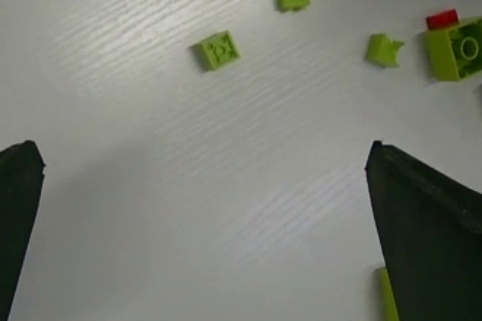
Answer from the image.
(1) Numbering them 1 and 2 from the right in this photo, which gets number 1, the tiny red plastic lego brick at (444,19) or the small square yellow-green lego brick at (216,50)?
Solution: The tiny red plastic lego brick
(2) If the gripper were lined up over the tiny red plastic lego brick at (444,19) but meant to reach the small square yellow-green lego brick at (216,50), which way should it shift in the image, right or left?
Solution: Left
